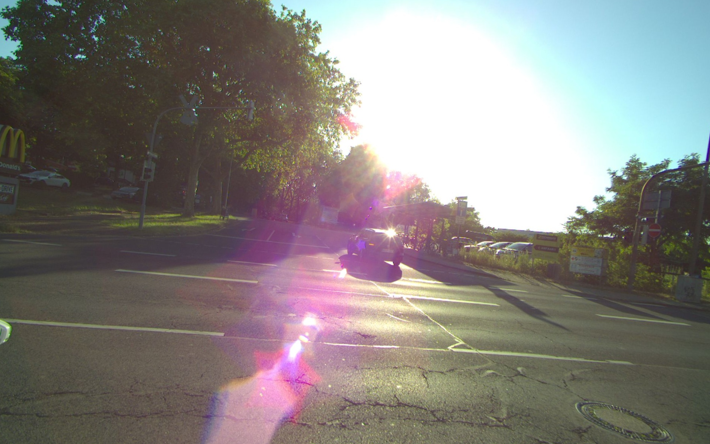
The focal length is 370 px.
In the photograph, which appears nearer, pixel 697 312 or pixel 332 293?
pixel 332 293

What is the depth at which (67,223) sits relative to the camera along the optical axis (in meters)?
15.9

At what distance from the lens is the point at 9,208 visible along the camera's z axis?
596 inches

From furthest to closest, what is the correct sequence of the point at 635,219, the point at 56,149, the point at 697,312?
the point at 56,149
the point at 635,219
the point at 697,312

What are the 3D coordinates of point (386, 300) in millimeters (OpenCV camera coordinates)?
(698, 1664, 8063)

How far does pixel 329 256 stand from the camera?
17.2 metres

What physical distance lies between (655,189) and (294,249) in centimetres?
1900

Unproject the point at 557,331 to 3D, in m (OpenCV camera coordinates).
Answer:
(3.99, 2.08, 7.21)

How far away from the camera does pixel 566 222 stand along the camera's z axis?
4054 centimetres

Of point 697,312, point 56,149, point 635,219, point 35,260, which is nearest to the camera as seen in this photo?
point 35,260

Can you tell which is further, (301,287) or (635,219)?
(635,219)

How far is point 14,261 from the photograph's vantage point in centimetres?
754

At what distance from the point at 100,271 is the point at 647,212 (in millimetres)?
22919

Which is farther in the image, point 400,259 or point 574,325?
point 400,259

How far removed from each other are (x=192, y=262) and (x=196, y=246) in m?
4.82

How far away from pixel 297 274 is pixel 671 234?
19.2 metres

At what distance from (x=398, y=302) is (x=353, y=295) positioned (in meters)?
1.02

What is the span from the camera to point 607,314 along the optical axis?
10468mm

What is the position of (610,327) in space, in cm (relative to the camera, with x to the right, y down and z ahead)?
(590, 234, 841)

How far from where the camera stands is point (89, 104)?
67.0ft

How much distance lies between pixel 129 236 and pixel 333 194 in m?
55.4

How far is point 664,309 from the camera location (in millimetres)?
13565

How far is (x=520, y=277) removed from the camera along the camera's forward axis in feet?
58.0
